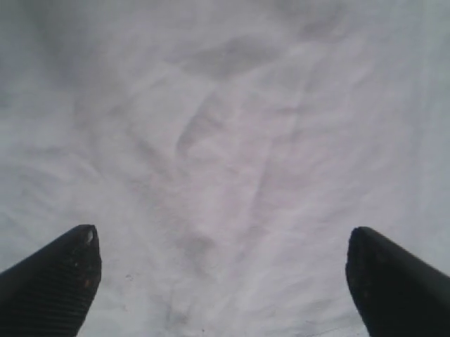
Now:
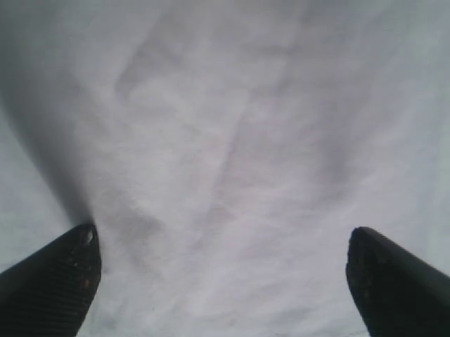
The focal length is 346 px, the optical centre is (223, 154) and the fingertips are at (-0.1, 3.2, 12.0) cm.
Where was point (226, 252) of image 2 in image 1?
[263, 259]
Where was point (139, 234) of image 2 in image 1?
[199, 251]
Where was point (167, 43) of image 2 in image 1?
[212, 112]
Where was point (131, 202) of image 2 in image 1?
[192, 227]
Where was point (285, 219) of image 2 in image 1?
[306, 231]
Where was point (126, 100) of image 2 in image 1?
[185, 155]
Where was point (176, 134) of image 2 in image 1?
[221, 175]
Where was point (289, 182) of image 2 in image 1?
[307, 203]
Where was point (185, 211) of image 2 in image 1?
[230, 230]
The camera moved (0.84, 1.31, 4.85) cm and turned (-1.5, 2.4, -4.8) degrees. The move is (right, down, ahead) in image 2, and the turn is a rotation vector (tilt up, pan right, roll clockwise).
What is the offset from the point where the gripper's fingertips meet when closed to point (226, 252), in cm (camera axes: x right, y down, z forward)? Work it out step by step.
Match in image 1: (263, 259)
Lens distortion: small
Without the rotation = (263, 259) rotated by (1.5, -2.4, 4.8) degrees = (240, 251)
Parallax in x = 240 − 226 = 14 px
Pixels from centre = 240 − 223 = 17 px
Depth = (focal length × move right − pixels from centre × move ahead) ÷ parallax = (346 × 0.84 − 17 × 4.85) ÷ 14 = (290.64 − 82.45) ÷ 14 = 208.19 ÷ 14 = 14.9 cm
Right of the camera = (x − centre x) × depth ÷ focal length = (226 − 223) × 14.9 ÷ 346 = 0.1 cm
Down from the camera = (y − centre y) × depth ÷ focal length = (252 − 154) × 14.9 ÷ 346 = 4.2 cm
From the fingertips = (right, down, depth) − fingertips = (0.1, 4.2, 14.9) − (-0.1, 3.2, 12.0) = (0.2, 1.0, 2.9) cm
Between the fingers? no
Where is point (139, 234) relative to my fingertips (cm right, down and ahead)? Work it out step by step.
Match in image 1: (199, 251)
Lens distortion: small
Without the rotation = (199, 251) rotated by (1.5, -2.4, 4.8) degrees = (177, 239)
Parallax in x = 177 − 139 = 38 px
Pixels from centre = 177 − 223 = -46 px
Depth = (focal length × move right − pixels from centre × move ahead) ÷ parallax = (346 × 0.84 − (-46) × 4.85) ÷ 38 = (290.64 − (-223.1)) ÷ 38 = 513.74 ÷ 38 = 13.5 cm
Right of the camera = (x − centre x) × depth ÷ focal length = (139 − 223) × 13.5 ÷ 346 = -3.3 cm
Down from the camera = (y − centre y) × depth ÷ focal length = (234 − 154) × 13.5 ÷ 346 = 3.1 cm
From the fingertips = (right, down, depth) − fingertips = (-3.3, 3.1, 13.5) − (-0.1, 3.2, 12.0) = (-3.2, -0.1, 1.5) cm
Between the fingers? maybe
